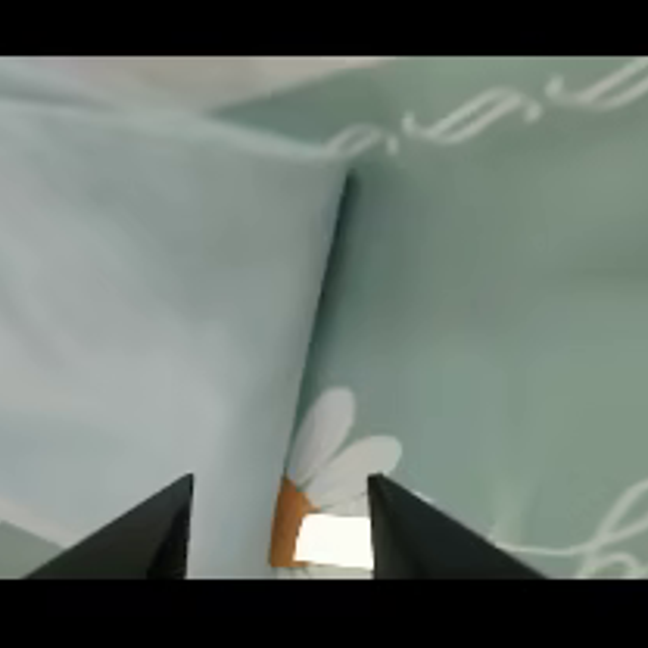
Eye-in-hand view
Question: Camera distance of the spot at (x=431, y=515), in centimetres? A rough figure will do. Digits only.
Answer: 17

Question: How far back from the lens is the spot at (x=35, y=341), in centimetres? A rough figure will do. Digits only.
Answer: 28

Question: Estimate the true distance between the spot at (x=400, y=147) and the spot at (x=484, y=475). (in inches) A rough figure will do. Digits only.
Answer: 4

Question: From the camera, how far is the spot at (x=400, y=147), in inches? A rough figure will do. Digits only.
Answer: 7

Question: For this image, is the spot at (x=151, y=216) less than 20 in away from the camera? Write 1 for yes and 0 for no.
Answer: 1

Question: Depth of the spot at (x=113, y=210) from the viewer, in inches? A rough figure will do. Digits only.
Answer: 9

